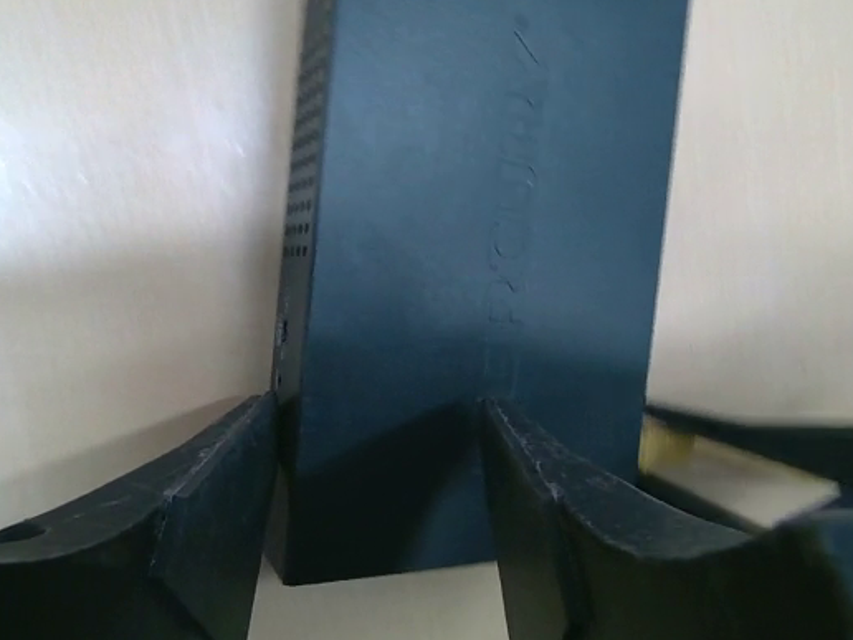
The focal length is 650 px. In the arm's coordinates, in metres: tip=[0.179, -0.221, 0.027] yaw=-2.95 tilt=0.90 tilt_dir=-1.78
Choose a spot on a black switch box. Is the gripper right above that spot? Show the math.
Black switch box: pixel (491, 73)
Going straight down, the gripper lands at: (380, 409)
Offset right in the image: about 0.024 m
Offset up in the image: about 0.076 m
Image right, in the arm's axes = (cos(yaw), sin(yaw)) = (cos(-2.95), sin(-2.95)) = (-0.982, -0.190)
Image up, in the arm's axes = (-sin(yaw), cos(yaw)) = (0.190, -0.982)
Move = offset right * image right + offset up * image up = 0.024 * (-0.982, -0.190) + 0.076 * (0.190, -0.982) = (-0.009, -0.079) m
Goal = tip + move = (0.179, -0.221) + (-0.009, -0.079) = (0.170, -0.300) m
Length of the move = sqrt((-0.009)^2 + (-0.079)^2) = 0.080 m
Lined up (within 0.02 m)? 0.080 >= 0.02, so no
